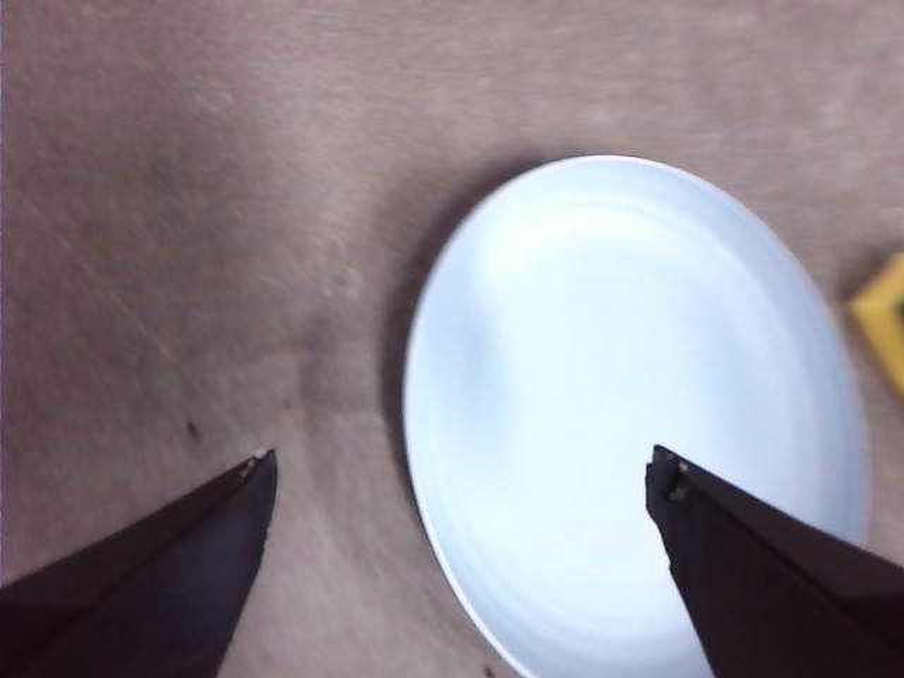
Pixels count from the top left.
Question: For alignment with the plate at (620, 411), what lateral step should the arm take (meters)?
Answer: 0.063 metres right.

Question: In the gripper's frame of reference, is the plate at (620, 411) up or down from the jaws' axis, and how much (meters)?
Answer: 0.045 metres down.

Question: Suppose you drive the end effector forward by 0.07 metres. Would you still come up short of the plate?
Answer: Yes.

